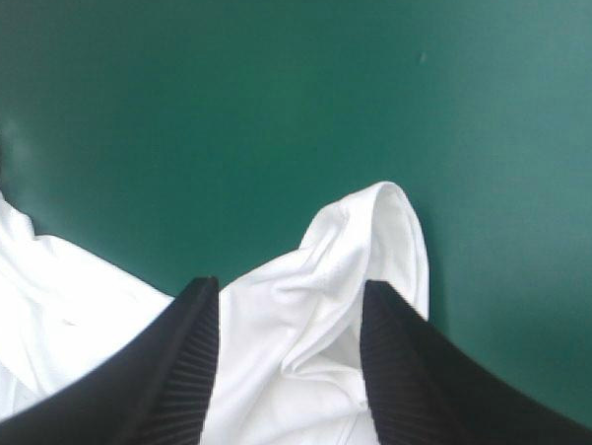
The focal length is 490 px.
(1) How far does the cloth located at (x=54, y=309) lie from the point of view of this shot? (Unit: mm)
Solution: 401
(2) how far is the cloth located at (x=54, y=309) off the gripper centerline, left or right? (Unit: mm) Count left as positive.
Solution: 190
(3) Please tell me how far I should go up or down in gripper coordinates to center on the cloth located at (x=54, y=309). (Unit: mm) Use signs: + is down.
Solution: 163
